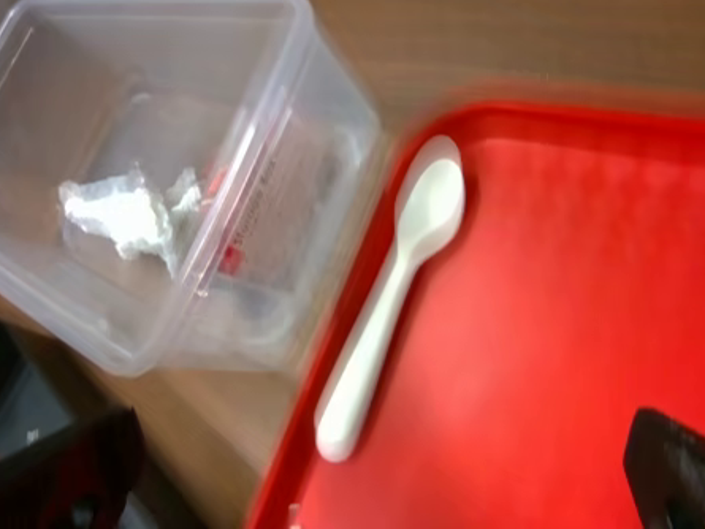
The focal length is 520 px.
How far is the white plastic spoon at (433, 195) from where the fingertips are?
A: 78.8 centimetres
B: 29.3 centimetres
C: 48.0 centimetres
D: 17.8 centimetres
D
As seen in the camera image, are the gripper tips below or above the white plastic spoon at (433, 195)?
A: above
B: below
B
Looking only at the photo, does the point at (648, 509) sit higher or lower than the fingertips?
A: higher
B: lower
B
